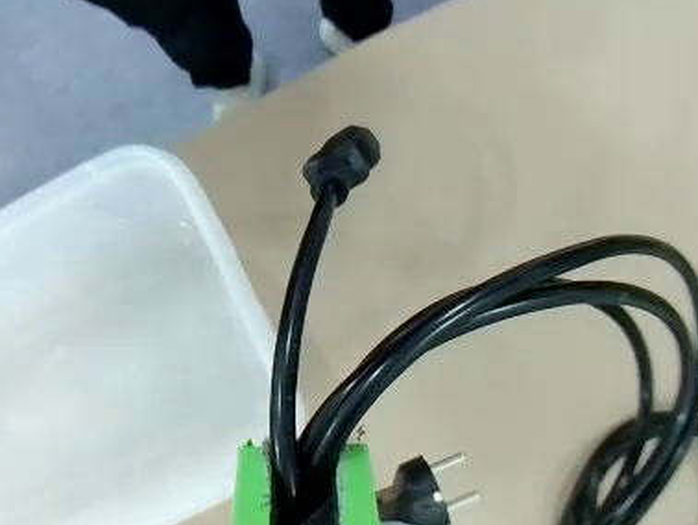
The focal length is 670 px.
Q: How long would a straight line from the spot at pixel (x=471, y=121) to the spot at pixel (x=61, y=451) be in centimetres? Roughly is fine. Answer in JSON.
A: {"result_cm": 39}
Q: Depth to the spot at pixel (x=471, y=121), please. Give it in centimetres. Roughly is fine. Answer in JSON.
A: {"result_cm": 48}
Q: i need the depth for the spot at pixel (x=61, y=451)
Give it in centimetres. Roughly is fine. Answer in JSON.
A: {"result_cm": 45}
Q: At what distance from the camera does the spot at pixel (x=72, y=359) appear in centimetres? Roughly is fine. Answer in JSON.
A: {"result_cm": 46}
